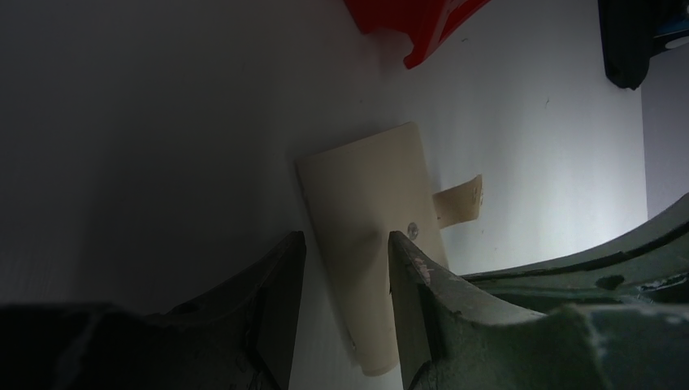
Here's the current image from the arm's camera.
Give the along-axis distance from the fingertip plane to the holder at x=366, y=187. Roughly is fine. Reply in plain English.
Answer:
Only counting the approach direction, the holder at x=366, y=187 is forward of the fingertip plane by 21 mm.
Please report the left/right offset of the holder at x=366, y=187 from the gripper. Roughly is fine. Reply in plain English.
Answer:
The lateral offset of the holder at x=366, y=187 from the gripper fingertips is 9 mm right.
